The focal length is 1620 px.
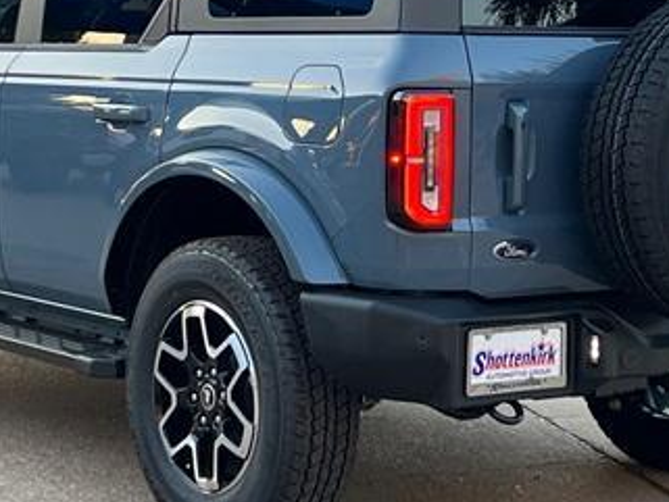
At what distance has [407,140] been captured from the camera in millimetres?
3947

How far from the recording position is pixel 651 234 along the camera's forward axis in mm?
3978

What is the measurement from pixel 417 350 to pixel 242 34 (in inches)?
42.6

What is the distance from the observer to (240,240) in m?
4.45

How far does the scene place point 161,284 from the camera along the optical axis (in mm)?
4527

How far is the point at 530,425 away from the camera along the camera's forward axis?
19.4 ft

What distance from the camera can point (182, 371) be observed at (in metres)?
4.59

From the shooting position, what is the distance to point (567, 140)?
418 cm

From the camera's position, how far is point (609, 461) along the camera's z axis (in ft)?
18.0

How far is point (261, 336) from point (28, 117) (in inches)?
52.8

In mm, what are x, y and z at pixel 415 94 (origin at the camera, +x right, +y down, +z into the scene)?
(199, -382, 3958)

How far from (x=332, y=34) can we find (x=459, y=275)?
713 mm

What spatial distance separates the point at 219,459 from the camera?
449 cm

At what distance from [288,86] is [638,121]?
91 centimetres

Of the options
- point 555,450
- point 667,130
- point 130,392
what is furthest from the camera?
point 555,450

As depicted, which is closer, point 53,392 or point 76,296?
point 76,296

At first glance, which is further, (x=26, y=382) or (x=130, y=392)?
(x=26, y=382)

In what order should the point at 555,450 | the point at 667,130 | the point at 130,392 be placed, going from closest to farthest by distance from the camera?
the point at 667,130, the point at 130,392, the point at 555,450

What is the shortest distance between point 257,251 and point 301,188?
0.95 ft

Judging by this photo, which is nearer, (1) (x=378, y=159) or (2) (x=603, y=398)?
(1) (x=378, y=159)

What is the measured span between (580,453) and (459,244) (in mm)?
1768

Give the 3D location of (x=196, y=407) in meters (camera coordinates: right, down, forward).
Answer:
(-0.38, 0.43, 4.52)

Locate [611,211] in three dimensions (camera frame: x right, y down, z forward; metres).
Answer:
(0.69, -0.10, 4.04)
